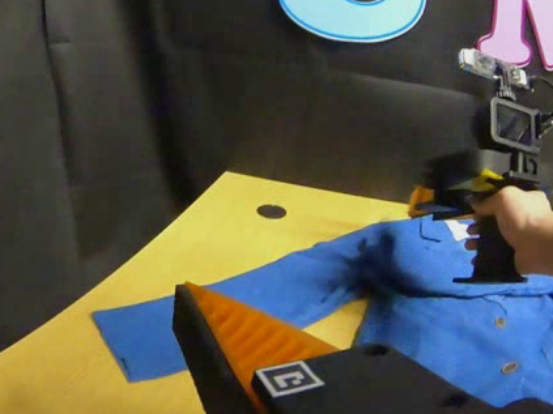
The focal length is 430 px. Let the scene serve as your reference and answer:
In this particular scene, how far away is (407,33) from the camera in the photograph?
0.688 m

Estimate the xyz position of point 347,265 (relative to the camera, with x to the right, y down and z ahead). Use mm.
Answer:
(110, 98, 614)

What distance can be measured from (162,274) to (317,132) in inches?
18.17

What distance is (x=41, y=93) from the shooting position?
0.701m

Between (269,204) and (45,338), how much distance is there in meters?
0.463

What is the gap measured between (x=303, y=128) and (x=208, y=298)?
71.9 centimetres

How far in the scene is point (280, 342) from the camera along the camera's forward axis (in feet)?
0.392

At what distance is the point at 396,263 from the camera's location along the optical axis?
59.2 centimetres

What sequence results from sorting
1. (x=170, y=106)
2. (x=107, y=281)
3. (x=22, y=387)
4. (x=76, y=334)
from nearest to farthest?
(x=22, y=387) < (x=76, y=334) < (x=107, y=281) < (x=170, y=106)

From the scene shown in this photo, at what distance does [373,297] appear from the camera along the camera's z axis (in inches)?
21.44

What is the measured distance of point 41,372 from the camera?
0.338 metres

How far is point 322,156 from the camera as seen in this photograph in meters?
0.855

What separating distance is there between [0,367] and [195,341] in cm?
33.4

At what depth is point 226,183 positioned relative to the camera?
804 millimetres

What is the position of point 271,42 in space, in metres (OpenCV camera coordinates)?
(0.008, -0.343, 0.745)

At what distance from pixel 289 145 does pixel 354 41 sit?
270mm

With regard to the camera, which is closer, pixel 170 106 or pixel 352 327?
pixel 352 327

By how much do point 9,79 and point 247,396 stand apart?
786mm

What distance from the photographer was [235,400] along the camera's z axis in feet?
0.306

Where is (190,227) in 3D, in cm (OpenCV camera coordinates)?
(-13.0, 3.6, 63.4)

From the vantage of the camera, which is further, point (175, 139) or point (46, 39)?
point (175, 139)

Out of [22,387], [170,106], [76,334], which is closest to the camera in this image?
[22,387]

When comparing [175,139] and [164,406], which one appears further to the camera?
[175,139]
